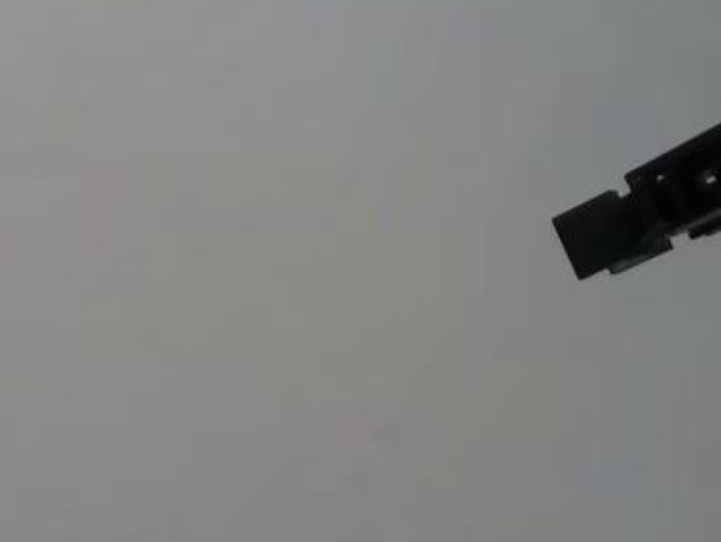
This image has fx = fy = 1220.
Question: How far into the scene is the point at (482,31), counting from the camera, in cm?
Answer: 71.6 cm

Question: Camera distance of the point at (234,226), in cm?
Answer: 64.7 cm

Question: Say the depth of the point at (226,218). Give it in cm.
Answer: 64.8 cm

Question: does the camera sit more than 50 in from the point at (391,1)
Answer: No

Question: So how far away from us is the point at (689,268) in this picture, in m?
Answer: 0.667 m

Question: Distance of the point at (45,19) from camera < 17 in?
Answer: No

